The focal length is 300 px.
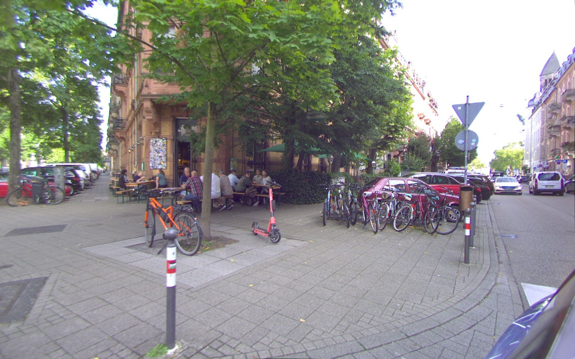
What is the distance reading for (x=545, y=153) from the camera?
59.1 m

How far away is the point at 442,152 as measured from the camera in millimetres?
65206

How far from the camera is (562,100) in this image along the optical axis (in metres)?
47.0

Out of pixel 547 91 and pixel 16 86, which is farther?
pixel 547 91

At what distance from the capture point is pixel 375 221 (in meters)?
7.24

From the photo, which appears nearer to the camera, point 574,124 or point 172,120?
point 172,120

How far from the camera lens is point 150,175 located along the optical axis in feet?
46.0

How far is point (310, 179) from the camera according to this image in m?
12.7

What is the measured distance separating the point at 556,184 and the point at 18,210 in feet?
106

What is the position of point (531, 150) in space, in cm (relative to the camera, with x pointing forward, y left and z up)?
(7744, -6443, 654)

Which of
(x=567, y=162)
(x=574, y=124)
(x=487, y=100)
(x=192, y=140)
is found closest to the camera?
(x=487, y=100)

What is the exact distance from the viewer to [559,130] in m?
46.2

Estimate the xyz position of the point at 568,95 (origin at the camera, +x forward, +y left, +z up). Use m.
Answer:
(39.86, -38.16, 10.35)

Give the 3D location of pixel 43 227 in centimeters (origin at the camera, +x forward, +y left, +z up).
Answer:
(702, 566, -117)

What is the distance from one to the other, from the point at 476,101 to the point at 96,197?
15.6 metres

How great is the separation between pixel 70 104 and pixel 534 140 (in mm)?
96870

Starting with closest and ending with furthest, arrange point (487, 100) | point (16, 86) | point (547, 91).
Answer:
point (487, 100) < point (16, 86) < point (547, 91)

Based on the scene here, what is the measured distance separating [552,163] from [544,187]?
131 feet

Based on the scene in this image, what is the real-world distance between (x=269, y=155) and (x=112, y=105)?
27.4 meters

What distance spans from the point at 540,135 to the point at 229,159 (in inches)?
3098

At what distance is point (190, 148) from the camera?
39.6ft

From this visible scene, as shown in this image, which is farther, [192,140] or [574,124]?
[574,124]

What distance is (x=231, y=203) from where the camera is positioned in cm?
1020
